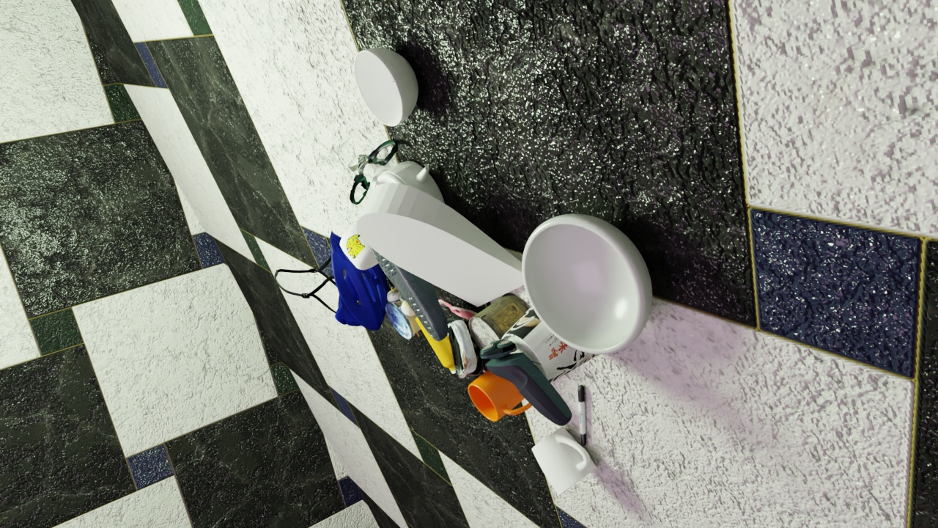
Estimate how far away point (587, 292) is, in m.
0.784
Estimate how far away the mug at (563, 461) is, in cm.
114.4
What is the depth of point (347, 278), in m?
1.366
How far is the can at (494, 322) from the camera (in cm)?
107.9
